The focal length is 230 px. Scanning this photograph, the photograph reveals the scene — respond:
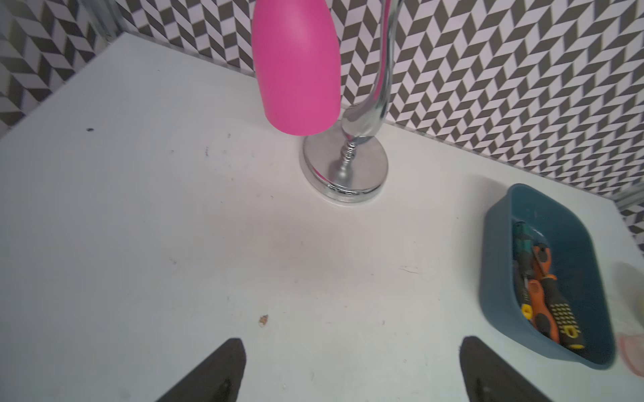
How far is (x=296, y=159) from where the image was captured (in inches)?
14.81

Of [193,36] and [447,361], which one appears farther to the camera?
[193,36]

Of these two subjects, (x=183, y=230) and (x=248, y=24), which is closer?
(x=183, y=230)

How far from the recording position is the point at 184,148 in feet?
1.075

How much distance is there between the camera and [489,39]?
35.9cm

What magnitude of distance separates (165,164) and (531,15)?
1.837 ft

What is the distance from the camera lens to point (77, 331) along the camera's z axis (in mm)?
210

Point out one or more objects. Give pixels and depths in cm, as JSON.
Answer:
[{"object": "box", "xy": [574, 265], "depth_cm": 37.5}]

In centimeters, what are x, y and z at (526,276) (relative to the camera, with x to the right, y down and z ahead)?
(30.6, 9.9, 36.3)

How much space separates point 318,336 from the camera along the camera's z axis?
0.263 m

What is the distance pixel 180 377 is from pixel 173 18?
0.484 meters

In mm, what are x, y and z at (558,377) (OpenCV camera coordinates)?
(320, 225, 322)

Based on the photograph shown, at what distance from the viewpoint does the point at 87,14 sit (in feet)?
1.128

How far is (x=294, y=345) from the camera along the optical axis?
0.252 m

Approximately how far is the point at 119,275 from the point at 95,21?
39.0cm

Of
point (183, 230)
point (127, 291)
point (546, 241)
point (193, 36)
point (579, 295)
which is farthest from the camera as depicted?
point (546, 241)

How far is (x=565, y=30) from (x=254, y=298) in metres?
0.567

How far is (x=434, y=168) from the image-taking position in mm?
469
